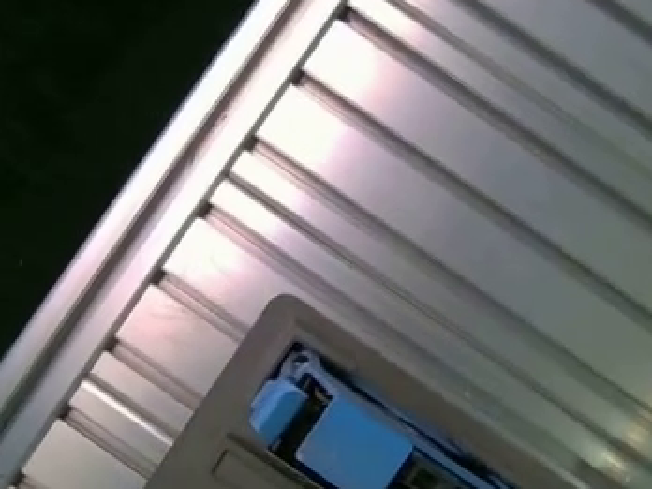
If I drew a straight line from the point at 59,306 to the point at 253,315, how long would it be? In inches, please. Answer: Roughly 4in.
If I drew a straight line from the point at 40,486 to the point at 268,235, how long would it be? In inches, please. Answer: Roughly 6in.
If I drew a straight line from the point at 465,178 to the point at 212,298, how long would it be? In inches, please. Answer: Roughly 5in.
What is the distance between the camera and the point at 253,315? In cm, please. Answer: Roughly 36cm.
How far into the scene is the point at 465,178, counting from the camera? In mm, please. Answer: I'd estimate 368mm.
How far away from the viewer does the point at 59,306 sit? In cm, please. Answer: The depth is 36cm.
